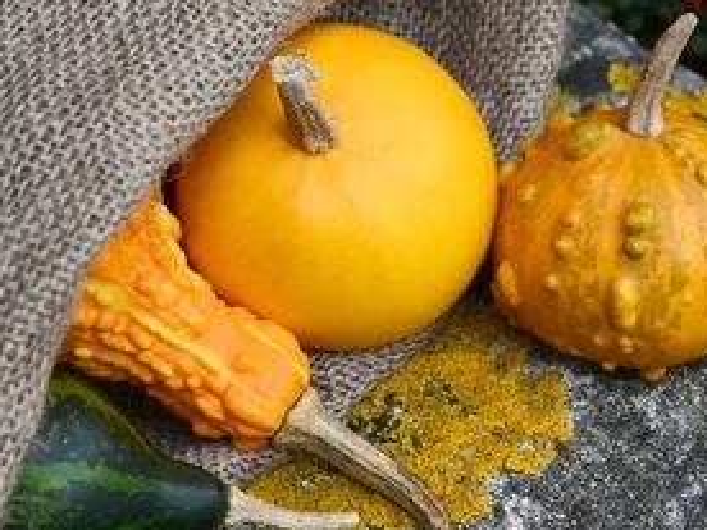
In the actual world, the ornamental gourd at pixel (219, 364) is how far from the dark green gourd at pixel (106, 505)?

42 millimeters

